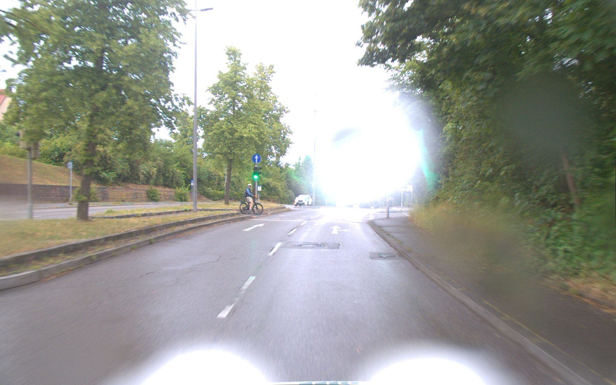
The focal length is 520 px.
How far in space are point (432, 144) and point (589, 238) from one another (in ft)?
56.3

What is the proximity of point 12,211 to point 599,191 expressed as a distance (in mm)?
27967

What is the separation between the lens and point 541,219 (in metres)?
9.95

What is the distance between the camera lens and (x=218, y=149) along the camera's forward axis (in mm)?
35066

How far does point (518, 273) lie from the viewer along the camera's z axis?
855 centimetres

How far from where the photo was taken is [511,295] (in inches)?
267

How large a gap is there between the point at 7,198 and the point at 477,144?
96.0 ft

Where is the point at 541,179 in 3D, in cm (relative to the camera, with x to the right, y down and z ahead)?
(511, -21, 1158)

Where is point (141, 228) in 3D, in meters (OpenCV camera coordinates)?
(-4.86, 1.06, 14.72)

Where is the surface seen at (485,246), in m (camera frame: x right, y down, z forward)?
(3.65, 1.16, 10.96)

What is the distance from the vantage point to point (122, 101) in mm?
14851

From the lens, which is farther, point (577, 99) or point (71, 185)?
point (71, 185)

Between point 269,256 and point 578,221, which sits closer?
point 578,221

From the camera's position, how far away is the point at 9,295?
7.10 meters

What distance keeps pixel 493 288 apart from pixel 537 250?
1.91 meters

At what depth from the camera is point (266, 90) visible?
43728mm

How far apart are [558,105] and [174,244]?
32.4ft

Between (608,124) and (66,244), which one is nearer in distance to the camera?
(608,124)

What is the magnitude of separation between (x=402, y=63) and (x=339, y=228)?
10.7m

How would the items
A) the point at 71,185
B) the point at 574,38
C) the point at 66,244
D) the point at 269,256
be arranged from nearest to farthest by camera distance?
the point at 574,38, the point at 66,244, the point at 269,256, the point at 71,185

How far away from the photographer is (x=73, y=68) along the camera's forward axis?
51.7 feet

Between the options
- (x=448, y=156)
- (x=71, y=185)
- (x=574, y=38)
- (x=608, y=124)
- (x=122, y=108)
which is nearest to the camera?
(x=574, y=38)

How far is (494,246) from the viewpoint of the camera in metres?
10.7
